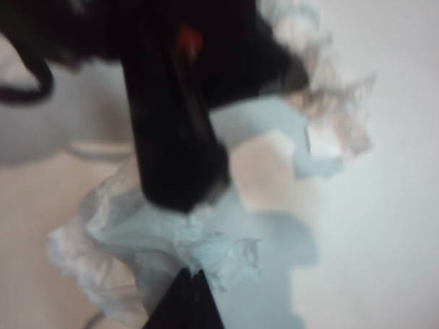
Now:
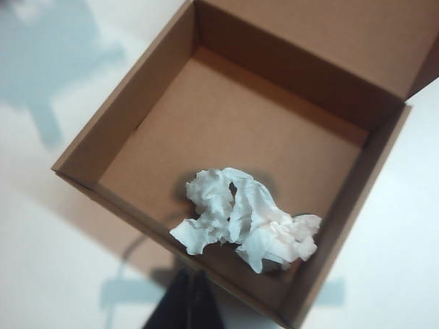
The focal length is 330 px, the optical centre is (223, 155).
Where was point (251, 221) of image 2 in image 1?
out of view
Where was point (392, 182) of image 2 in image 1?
out of view
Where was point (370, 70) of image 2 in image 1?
out of view
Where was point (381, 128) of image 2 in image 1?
out of view
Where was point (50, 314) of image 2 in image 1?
out of view
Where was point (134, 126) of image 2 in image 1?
out of view
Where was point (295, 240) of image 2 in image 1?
out of view
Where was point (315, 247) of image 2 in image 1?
out of view
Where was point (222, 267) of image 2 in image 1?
out of view
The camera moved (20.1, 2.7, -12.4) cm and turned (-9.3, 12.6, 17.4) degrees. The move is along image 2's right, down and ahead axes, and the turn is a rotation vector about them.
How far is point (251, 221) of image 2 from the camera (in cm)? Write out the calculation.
Match in image 1: out of view, so can't triangulate
Depth: about 25.5 cm
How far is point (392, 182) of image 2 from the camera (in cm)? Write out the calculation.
Match in image 1: out of view, so can't triangulate
Depth: about 29.4 cm
